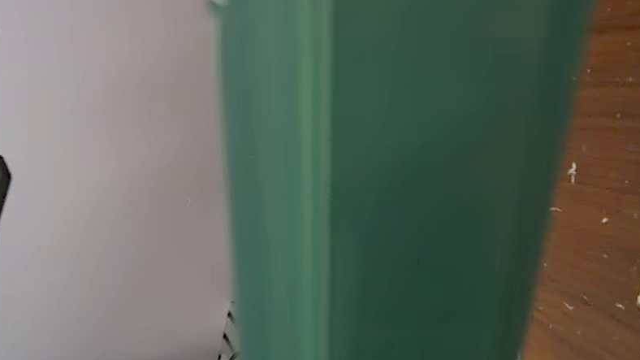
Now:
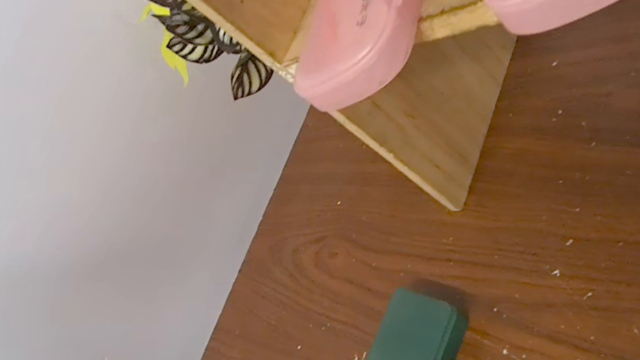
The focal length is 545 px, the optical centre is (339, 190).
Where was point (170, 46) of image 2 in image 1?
out of view
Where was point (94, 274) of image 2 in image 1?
[154, 123]
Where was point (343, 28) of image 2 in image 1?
out of view
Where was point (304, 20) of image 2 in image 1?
out of view
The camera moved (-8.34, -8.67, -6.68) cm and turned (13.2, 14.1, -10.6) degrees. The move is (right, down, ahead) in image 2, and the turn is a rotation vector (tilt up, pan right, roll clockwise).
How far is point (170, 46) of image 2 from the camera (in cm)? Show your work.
Same point in image 1: out of view, so can't triangulate
Depth by eye: about 54.1 cm
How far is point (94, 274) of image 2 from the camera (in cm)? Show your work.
Same point in image 1: (154, 123)
Lens distortion: small
Corrected for the turn = (154, 123) rotated by (-13.2, -14.1, 10.6) degrees = (-4, 198)
Shift in x = -4 - 94 = -98 px
Pixels from centre = -4 - 339 = -343 px
Depth = (focal length * move right - pixels from centre * move ahead) / shift = (545 * (-8.34) - (-343) * (-6.68)) / (-98) = (-4545.3 - 2291.24) / (-98) = -6836.54 / (-98) = 69.8 cm
